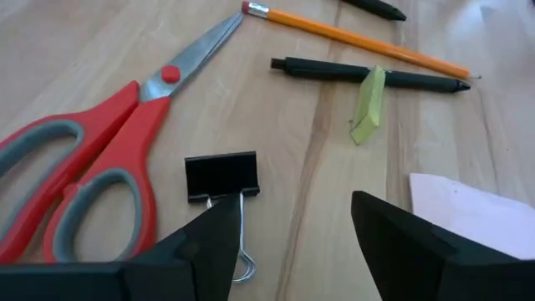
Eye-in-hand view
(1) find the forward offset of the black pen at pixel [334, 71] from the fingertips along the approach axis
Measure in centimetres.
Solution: ~8.6 centimetres.
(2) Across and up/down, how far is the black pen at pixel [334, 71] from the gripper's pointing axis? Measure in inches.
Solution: 1.2 inches right and 1.8 inches up.
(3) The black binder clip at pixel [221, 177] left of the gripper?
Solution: Yes.
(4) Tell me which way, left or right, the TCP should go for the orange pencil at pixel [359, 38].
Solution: Right.
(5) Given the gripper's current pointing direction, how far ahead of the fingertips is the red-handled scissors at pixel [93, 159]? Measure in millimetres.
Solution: ~18 millimetres.
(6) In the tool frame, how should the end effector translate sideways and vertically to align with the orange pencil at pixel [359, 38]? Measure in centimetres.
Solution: 5.6 centimetres right and 6.8 centimetres up.
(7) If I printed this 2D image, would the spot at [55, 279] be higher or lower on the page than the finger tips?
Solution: Lower.
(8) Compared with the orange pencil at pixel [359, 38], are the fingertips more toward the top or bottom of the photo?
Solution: Bottom.
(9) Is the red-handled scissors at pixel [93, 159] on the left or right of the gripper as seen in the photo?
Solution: Left.
